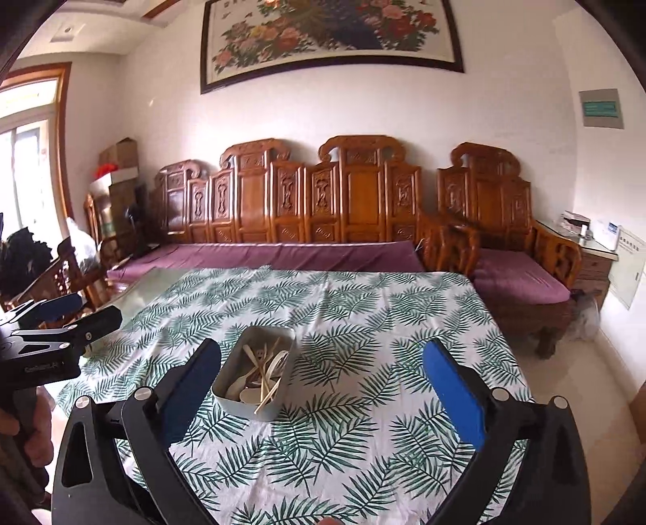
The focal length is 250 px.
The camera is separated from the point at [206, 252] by 1.47 meters.
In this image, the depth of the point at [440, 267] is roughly 0.88 meters.
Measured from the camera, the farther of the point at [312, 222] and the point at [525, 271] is the point at [312, 222].
